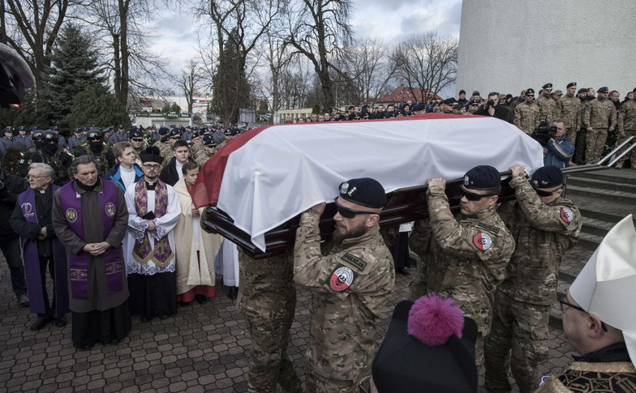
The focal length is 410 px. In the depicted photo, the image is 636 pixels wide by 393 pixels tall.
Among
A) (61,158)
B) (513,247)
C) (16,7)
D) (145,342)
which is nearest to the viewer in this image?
(513,247)

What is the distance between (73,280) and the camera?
4237 mm

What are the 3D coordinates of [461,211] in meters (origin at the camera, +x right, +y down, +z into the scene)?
(1.10, 0.11, 3.15)

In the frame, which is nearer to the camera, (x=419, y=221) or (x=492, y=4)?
(x=419, y=221)

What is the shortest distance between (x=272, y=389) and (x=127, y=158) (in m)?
3.81

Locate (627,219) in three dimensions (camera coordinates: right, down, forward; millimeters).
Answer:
(1198, 88, 1592)

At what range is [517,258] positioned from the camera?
138 inches

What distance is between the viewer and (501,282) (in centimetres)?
346

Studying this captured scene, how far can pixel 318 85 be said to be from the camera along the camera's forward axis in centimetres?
2812

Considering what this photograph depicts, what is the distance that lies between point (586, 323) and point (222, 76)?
22728mm

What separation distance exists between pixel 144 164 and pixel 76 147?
34.7ft

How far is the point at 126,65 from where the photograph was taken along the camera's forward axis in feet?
69.1

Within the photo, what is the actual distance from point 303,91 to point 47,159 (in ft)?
153

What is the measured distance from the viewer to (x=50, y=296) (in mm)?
5622

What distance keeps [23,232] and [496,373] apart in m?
5.10

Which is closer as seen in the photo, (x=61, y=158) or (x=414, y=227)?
(x=414, y=227)

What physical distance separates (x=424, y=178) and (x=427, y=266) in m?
0.89

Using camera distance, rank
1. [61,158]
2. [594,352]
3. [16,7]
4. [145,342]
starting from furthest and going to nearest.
[16,7] > [61,158] > [145,342] > [594,352]

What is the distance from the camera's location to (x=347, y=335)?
262 centimetres

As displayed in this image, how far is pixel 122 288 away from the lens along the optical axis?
4.49m

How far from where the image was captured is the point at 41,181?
4.68m

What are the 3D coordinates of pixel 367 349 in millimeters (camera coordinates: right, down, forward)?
(329, 1013, 2715)

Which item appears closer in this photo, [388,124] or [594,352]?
[594,352]
